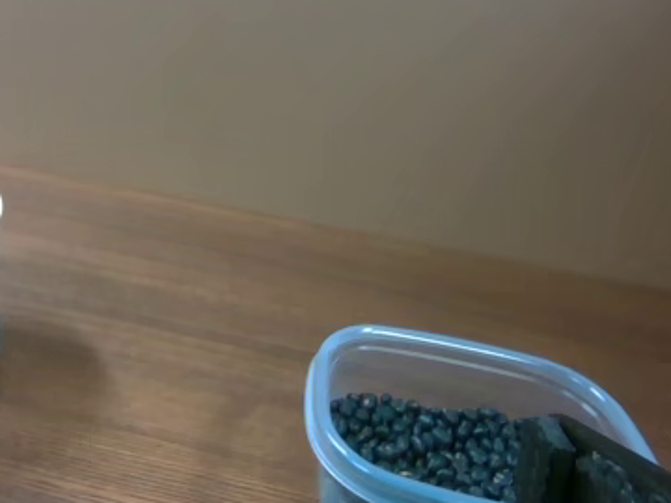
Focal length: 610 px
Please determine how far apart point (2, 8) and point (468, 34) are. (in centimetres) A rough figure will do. About 45 cm, straight-line.
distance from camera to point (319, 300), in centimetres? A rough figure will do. I'd say 51 cm.
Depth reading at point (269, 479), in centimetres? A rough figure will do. 33 cm or so.
